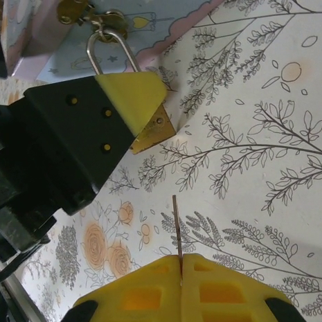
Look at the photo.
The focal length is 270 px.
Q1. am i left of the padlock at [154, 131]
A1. No.

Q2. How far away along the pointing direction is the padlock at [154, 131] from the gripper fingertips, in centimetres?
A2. 9cm.

